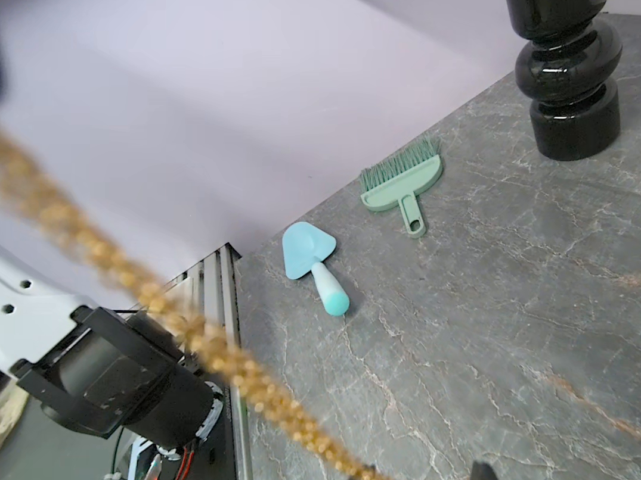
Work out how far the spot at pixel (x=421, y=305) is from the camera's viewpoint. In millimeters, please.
Roughly 373 mm from the viewpoint.
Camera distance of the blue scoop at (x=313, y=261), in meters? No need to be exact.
Somewhere near 0.51 m.
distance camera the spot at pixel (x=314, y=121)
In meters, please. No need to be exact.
It's roughly 0.63 m from the lens.
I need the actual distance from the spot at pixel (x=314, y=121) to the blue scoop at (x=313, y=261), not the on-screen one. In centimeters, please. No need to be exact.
Approximately 22 cm.
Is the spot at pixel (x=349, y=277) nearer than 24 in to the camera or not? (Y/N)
Y
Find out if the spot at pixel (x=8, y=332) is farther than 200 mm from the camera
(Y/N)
Y
